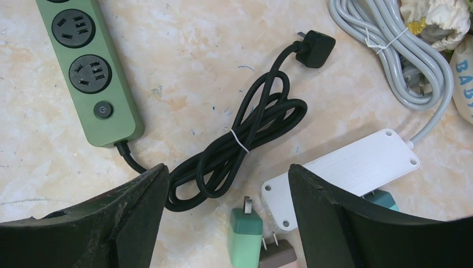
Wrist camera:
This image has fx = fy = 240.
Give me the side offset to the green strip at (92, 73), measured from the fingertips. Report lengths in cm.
Left by 12.7 cm.

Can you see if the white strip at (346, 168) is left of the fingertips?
No.

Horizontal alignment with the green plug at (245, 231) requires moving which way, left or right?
Right.

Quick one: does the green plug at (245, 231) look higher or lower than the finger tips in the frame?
Lower.

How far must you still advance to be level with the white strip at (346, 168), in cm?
~4.8 cm.

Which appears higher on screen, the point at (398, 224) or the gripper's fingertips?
The gripper's fingertips.

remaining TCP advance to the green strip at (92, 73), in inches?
~4.1 in.

